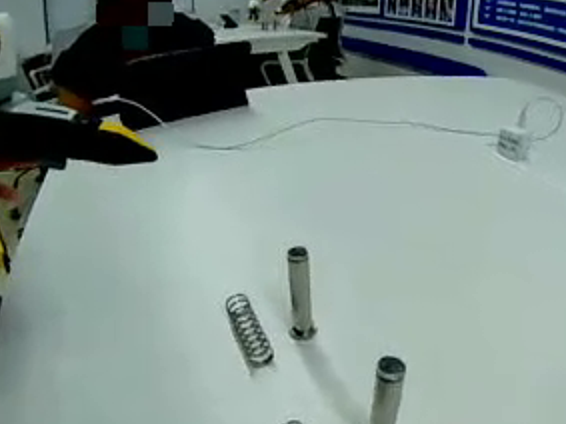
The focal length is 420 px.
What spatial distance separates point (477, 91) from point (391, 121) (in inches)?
15.30

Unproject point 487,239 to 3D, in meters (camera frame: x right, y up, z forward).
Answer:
(0.171, -0.021, 0.326)

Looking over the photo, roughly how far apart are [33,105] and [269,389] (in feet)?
0.822

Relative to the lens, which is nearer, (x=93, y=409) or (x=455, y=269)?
(x=93, y=409)

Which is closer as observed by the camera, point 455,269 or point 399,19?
point 455,269

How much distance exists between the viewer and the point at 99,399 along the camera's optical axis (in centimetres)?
20.8

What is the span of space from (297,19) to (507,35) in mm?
1428

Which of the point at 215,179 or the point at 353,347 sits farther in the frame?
the point at 215,179

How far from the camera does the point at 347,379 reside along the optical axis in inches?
8.35

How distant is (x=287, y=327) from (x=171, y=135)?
0.458 metres

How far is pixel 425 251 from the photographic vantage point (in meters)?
0.316

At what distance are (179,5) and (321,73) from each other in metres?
2.501

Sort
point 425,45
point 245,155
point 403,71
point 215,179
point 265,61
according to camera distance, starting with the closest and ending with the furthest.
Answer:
point 215,179 < point 245,155 < point 265,61 < point 425,45 < point 403,71

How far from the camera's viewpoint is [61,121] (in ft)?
0.847

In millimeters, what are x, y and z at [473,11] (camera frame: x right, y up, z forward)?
(1250, 1466, 2515)

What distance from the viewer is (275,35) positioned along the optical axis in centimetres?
225.9

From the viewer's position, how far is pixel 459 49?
276.9cm

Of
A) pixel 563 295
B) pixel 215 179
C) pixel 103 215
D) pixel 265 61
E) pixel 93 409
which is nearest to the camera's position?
pixel 93 409

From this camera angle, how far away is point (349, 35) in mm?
4294

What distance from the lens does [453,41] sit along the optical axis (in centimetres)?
281.1

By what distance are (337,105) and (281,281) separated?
0.495 meters

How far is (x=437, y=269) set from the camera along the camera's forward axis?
0.960ft

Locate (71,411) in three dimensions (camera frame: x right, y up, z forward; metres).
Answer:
(-0.127, -0.106, 0.200)
